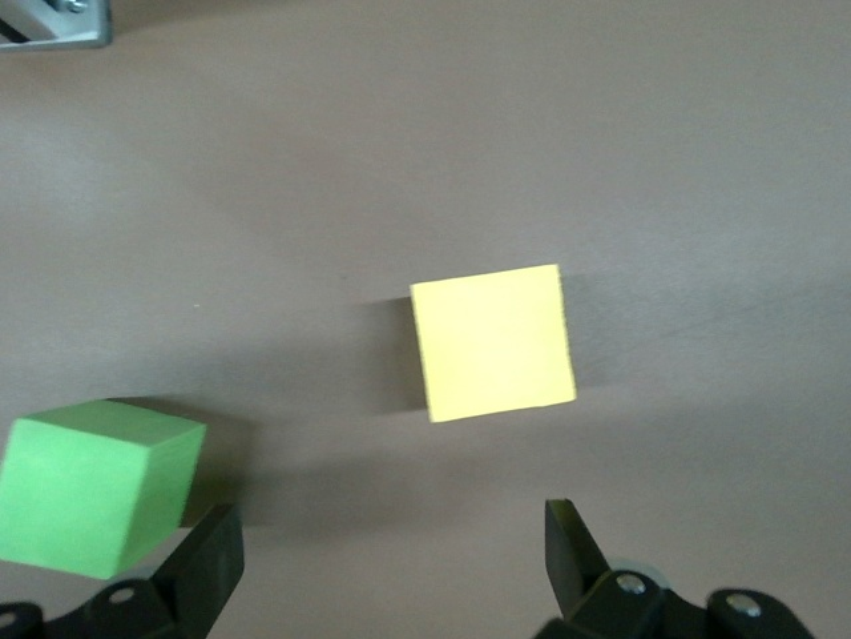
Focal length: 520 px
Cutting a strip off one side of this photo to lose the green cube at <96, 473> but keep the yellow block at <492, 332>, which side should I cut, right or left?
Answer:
left
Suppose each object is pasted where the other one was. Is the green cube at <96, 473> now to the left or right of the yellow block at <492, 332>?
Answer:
right
